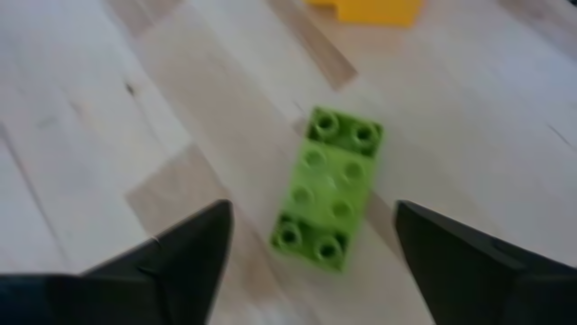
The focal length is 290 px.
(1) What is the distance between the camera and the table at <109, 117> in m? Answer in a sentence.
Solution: It's 0.162 m away.
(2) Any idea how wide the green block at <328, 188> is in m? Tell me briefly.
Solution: Something like 0.032 m.
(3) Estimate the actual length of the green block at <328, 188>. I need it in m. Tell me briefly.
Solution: About 0.062 m.
